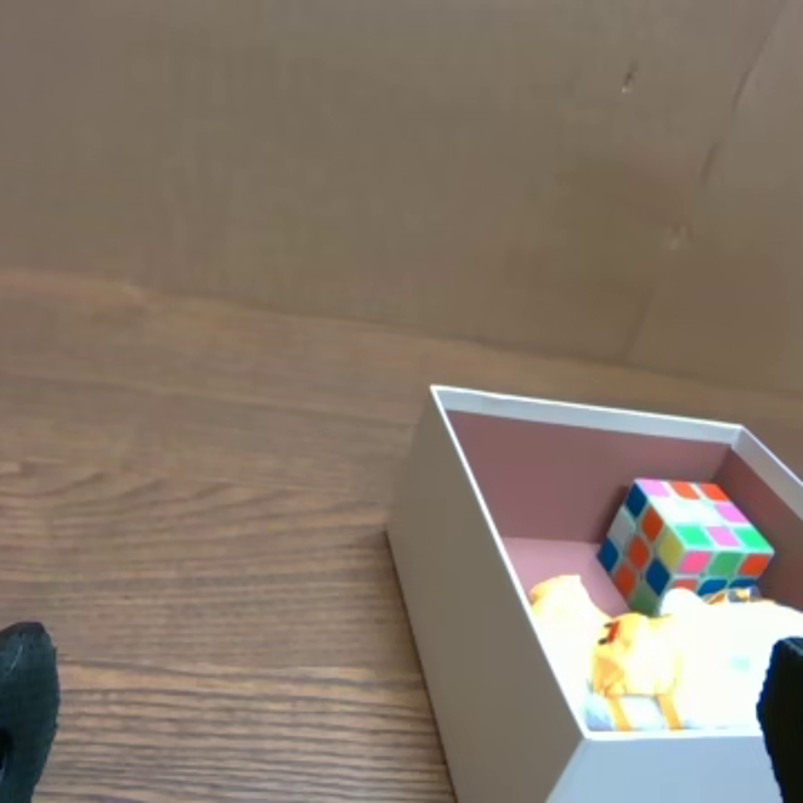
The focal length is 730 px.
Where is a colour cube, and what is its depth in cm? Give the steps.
Location: (685, 543)
Opposite edges: (601, 559), (746, 519)
Span in the image = √((746 - 601)² + (559 - 519)²) = 150 px
Physical span ≈ 7.9 cm
Depth = focal length · physical span / span in the image = 730 · 7.9 / 150 = 38.4 cm
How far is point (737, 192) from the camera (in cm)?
61.6
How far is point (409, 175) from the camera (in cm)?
56.1
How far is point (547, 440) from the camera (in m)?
0.382
